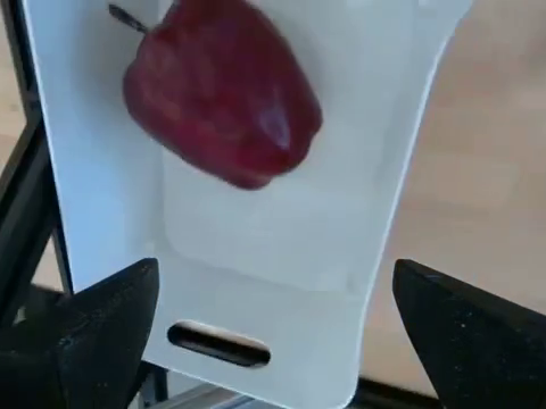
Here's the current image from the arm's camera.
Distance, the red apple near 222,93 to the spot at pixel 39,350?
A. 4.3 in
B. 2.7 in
A.
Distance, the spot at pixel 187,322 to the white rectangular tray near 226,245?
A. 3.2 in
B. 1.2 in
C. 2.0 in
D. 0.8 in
C.
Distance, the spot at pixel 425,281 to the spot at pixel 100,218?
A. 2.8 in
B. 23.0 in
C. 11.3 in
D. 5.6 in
D.
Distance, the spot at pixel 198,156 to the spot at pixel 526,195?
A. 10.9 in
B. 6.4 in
B.
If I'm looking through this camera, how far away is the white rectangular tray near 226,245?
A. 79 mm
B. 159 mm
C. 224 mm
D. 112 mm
C.
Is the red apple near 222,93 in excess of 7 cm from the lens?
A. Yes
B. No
A.
